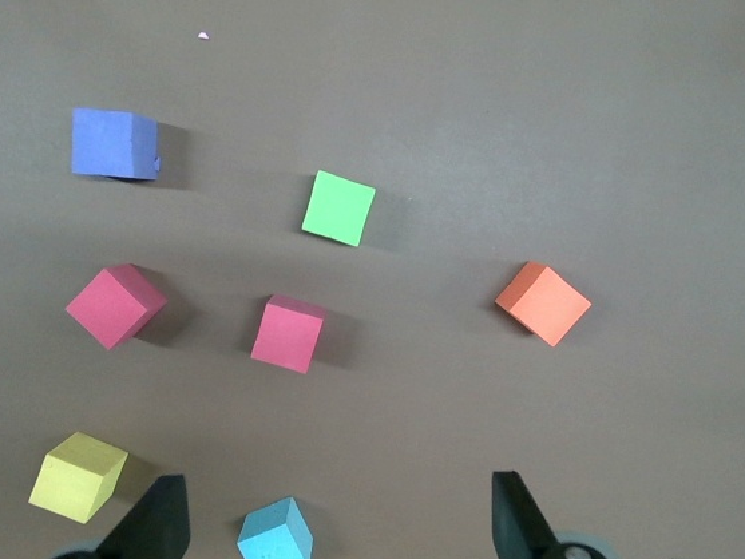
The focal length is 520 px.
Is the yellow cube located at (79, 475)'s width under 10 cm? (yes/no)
Yes.
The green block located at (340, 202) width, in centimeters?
5.7 cm.
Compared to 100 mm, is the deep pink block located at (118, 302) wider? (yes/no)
No.
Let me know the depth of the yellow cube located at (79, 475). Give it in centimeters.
53.6 cm.
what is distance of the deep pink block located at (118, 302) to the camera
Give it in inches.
20.2 in.
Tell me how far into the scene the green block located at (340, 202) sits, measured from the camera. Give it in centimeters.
50.1 cm.
